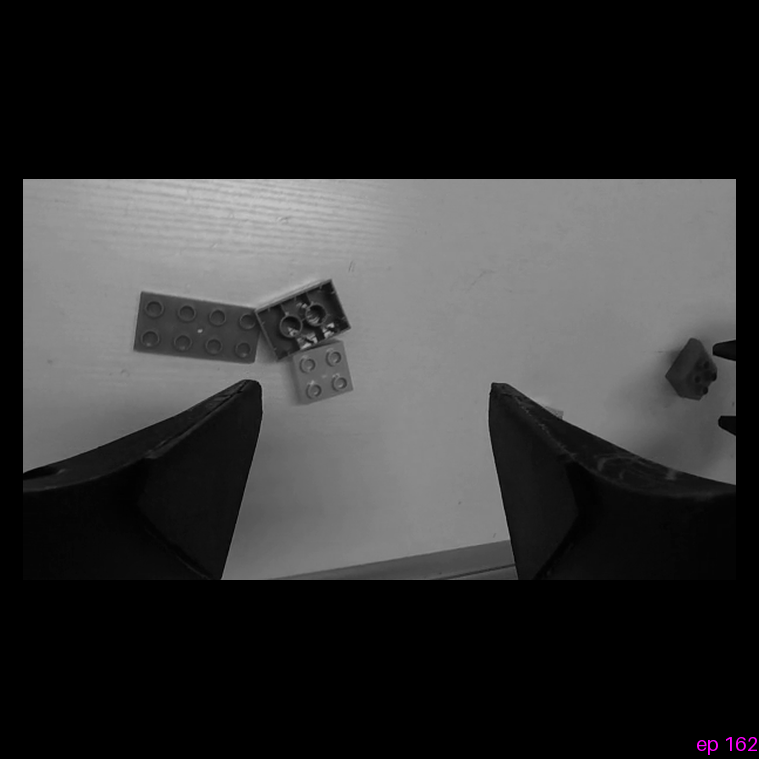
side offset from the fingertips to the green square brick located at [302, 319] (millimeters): left by 46
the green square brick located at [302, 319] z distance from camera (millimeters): 267
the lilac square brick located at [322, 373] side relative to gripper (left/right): left
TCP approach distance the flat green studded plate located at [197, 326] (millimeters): 83
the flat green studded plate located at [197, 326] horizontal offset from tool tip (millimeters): left by 101
